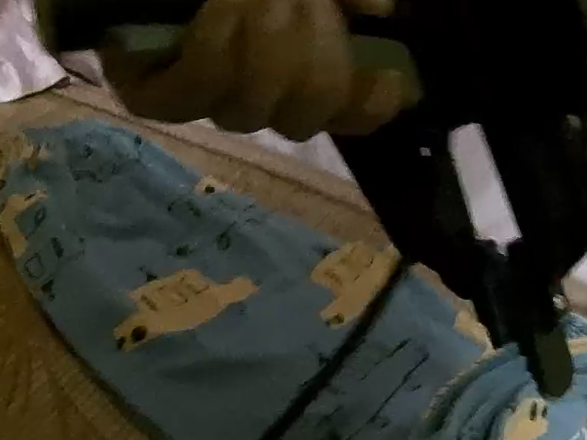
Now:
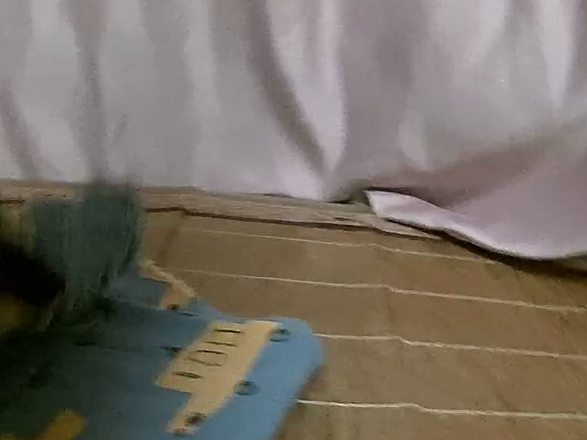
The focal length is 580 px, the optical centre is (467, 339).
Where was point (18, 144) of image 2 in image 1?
hidden
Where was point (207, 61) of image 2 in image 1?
hidden
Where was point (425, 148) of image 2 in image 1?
out of view
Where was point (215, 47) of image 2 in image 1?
hidden
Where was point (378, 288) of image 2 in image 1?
out of view
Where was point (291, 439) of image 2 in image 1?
out of view
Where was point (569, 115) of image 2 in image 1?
out of view
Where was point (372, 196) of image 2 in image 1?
out of view
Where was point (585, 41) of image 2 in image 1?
out of view
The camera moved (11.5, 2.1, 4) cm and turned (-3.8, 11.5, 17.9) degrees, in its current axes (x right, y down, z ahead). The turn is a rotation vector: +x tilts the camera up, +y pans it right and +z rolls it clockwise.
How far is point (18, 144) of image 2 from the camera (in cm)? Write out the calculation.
In image 1: hidden, so can't triangulate
Depth ~ 39.1 cm
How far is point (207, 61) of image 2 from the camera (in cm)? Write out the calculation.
In image 1: hidden, so can't triangulate
Depth ~ 41.6 cm
